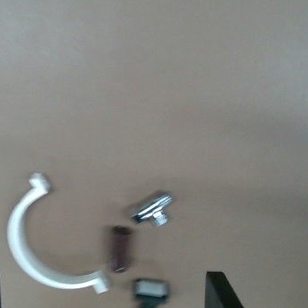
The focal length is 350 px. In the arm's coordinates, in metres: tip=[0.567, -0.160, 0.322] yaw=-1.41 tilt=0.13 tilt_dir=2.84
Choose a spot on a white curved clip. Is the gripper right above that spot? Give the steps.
White curved clip: at (22, 244)
Where the gripper would land: (130, 156)
Gap right in the picture ~ -0.162 m
Gap up in the picture ~ -0.132 m
Picture right, in the arm's axes = (cos(yaw), sin(yaw)) = (cos(-1.41), sin(-1.41)) = (0.160, -0.987)
Picture up, in the arm's axes = (-sin(yaw), cos(yaw)) = (0.987, 0.160)
Move = gap right * picture right + gap up * picture up = -0.162 * (0.160, -0.987) + (-0.132) * (0.987, 0.160) = (-0.156, 0.139) m
Goal = tip + move = (0.567, -0.160) + (-0.156, 0.139) = (0.411, -0.021) m
Distance to move = sqrt((-0.156)**2 + 0.139**2) = 0.209 m
Lined up (within 0.02 m)? 0.209 >= 0.02, so no
